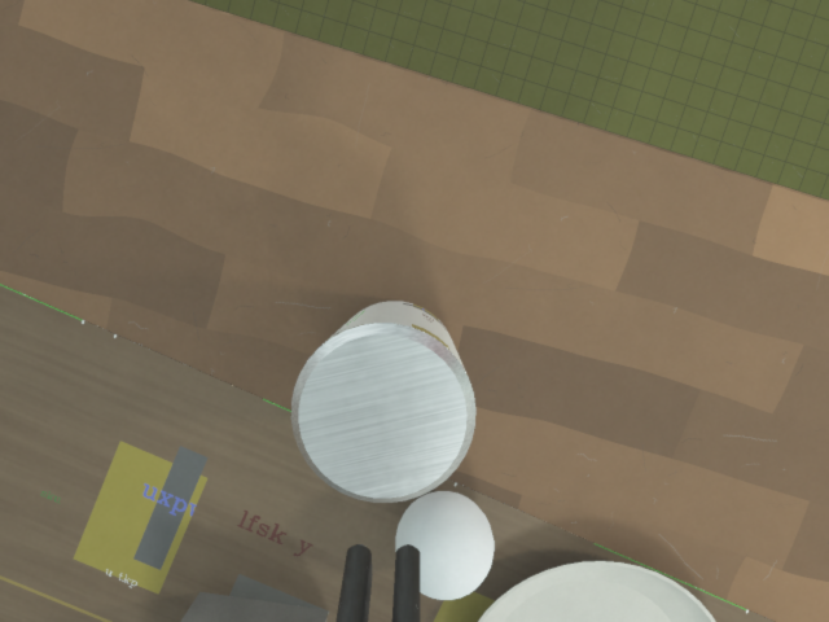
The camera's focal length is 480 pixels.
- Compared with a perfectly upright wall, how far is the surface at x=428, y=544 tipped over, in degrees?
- about 54°
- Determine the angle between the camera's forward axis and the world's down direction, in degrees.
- about 6°
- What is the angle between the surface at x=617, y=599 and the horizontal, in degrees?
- about 0°
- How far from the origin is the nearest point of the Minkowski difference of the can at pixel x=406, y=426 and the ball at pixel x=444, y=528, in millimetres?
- about 41 millimeters
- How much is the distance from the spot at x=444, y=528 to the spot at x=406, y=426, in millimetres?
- about 101 millimeters
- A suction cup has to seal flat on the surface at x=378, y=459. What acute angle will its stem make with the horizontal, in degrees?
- about 90°
